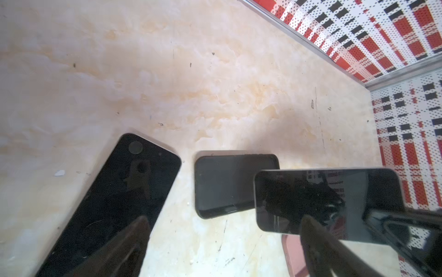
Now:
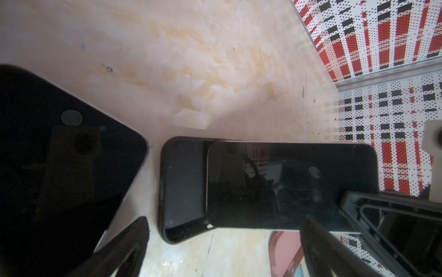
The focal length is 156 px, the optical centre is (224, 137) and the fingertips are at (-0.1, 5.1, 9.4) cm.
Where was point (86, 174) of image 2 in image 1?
[144, 183]
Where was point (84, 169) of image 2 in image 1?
[143, 181]
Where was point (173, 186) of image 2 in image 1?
[203, 186]
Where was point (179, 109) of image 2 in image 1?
[198, 138]
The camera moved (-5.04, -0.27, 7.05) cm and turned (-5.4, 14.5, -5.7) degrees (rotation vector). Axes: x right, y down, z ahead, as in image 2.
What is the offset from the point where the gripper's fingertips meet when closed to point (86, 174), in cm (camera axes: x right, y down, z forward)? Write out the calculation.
In image 1: (144, 183)
Lens distortion: small, but non-square pixels can throw off triangulation
Depth ≈ 8.0 cm
Right of the camera = (x − centre x) × depth / focal length = (86 − 224) × 8.0 / 156 = -7.1 cm
Down from the camera = (y − centre y) × depth / focal length = (174 − 137) × 8.0 / 156 = 1.9 cm
Offset = (right, down, depth) − fingertips = (-7.1, 1.9, 8.0) − (-0.1, 5.1, 9.4) = (-7.0, -3.2, -1.4) cm
Between the fingers? no
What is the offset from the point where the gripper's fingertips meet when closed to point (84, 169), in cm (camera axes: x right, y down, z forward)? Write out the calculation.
In image 1: (143, 181)
Lens distortion: small, but non-square pixels can throw off triangulation
Depth ≈ 7.9 cm
Right of the camera = (x − centre x) × depth / focal length = (84 − 224) × 7.9 / 156 = -7.1 cm
Down from the camera = (y − centre y) × depth / focal length = (169 − 137) × 7.9 / 156 = 1.6 cm
Offset = (right, down, depth) − fingertips = (-7.1, 1.6, 7.9) − (-0.1, 5.1, 9.4) = (-7.0, -3.5, -1.5) cm
Between the fingers? no
